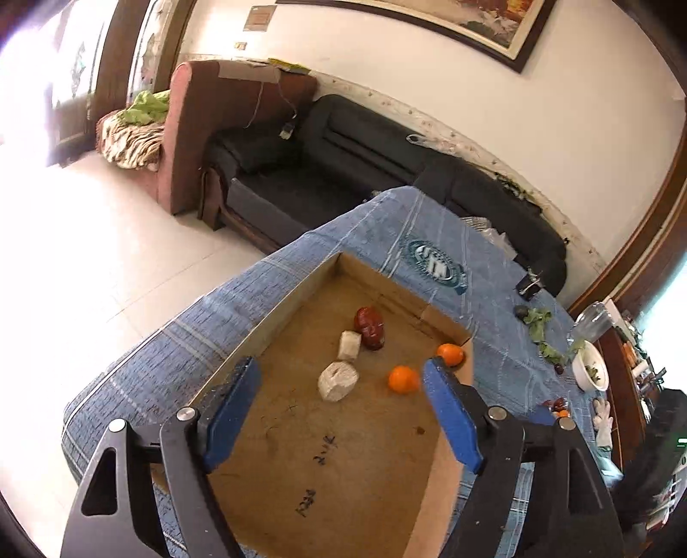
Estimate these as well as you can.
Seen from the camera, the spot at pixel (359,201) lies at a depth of 1380 mm.
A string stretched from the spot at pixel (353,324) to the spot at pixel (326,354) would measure 54 mm.
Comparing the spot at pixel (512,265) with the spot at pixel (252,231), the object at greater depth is the spot at pixel (252,231).
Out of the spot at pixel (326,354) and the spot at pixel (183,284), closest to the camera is the spot at pixel (326,354).
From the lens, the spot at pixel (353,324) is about 289 mm away.
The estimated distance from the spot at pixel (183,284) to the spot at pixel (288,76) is 1308 mm.
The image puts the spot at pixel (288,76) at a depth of 1166 mm.
